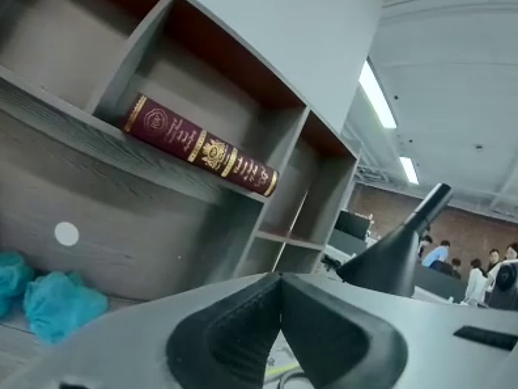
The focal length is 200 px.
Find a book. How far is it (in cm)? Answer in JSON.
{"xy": [149, 119], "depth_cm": 18.0}
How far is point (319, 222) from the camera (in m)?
0.551
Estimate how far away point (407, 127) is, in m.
2.634
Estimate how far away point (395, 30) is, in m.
1.395
